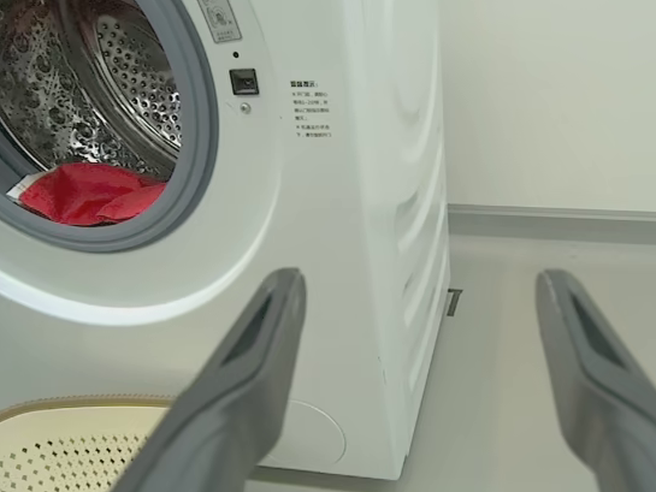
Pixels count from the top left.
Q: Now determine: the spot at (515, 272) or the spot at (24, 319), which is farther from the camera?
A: spot at (515, 272)
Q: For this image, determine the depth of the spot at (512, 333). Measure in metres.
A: 0.927
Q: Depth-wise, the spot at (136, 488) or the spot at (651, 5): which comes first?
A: spot at (136, 488)
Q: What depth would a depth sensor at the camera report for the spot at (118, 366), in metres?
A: 0.691
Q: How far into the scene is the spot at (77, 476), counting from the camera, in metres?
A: 0.716
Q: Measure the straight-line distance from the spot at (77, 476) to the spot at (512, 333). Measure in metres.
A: 0.642
